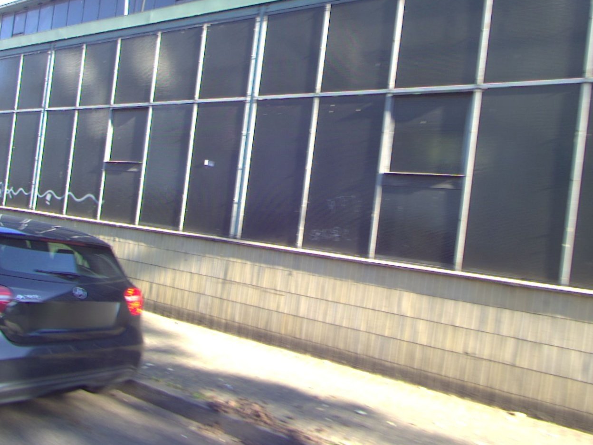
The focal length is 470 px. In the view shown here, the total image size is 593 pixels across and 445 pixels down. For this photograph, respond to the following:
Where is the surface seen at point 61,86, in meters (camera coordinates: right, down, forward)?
(-4.46, -2.47, 8.85)

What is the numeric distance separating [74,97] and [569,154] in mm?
8106

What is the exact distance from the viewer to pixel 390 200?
5.46 m

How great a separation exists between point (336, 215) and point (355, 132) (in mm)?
982

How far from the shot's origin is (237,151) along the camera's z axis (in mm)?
6662

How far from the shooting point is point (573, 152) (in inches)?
180

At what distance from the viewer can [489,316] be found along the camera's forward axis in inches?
186

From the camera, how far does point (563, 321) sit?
4.41 meters

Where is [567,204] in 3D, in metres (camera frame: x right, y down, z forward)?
(2.60, -0.17, 4.59)

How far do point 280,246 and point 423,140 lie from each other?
2.13m

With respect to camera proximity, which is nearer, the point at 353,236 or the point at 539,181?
the point at 539,181

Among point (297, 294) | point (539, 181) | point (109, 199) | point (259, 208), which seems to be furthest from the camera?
point (109, 199)

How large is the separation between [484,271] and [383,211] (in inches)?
50.3

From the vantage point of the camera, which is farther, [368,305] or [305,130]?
[305,130]

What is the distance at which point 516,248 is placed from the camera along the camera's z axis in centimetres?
475

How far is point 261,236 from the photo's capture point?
6.33 m

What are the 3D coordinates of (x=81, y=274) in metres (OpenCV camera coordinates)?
(-1.75, 0.40, 3.75)

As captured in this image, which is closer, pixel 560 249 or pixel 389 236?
pixel 560 249

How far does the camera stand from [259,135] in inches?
254

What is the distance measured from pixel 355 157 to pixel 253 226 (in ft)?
5.44

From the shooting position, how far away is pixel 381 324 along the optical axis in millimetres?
5257

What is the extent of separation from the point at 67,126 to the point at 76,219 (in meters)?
1.82

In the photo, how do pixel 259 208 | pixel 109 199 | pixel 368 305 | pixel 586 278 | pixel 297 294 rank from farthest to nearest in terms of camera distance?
1. pixel 109 199
2. pixel 259 208
3. pixel 297 294
4. pixel 368 305
5. pixel 586 278
